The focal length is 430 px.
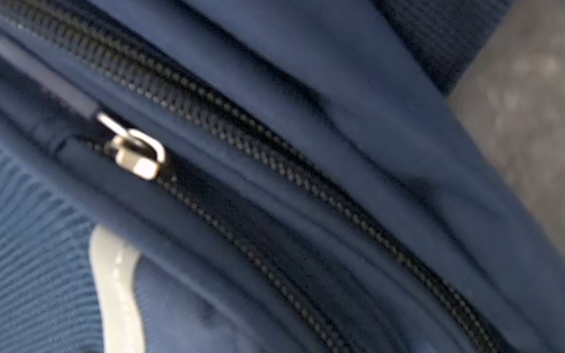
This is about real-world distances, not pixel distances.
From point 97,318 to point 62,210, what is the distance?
0.029m

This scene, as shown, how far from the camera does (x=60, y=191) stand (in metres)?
0.090

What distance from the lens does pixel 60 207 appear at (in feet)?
0.313

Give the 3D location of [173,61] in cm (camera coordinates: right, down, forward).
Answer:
(-1.8, -1.8, 7.6)

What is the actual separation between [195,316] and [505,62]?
0.243 feet

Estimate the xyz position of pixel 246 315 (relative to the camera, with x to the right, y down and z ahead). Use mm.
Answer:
(-6, 25, 84)

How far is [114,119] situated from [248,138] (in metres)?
0.030

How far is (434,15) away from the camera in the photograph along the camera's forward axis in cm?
6.7

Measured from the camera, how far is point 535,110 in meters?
0.067

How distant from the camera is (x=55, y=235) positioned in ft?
0.333

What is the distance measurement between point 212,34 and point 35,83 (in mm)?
44

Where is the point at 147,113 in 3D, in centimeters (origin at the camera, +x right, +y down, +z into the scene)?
(-2.3, -1.0, 7.8)

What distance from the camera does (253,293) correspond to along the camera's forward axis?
84 mm

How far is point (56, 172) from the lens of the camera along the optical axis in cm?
9.1

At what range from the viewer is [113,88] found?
0.257 ft

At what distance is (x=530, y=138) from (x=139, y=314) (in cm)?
8.7

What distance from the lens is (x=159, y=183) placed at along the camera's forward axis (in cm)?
8.7
